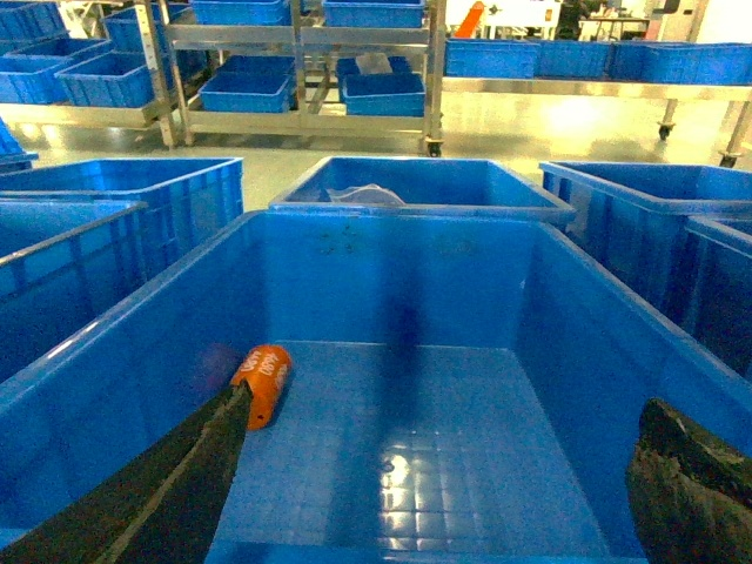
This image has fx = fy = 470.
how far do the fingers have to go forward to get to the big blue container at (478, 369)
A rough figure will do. Around 33 centimeters forward.
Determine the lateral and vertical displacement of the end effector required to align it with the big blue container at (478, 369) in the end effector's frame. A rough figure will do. Go 9 centimeters right and 26 centimeters down.
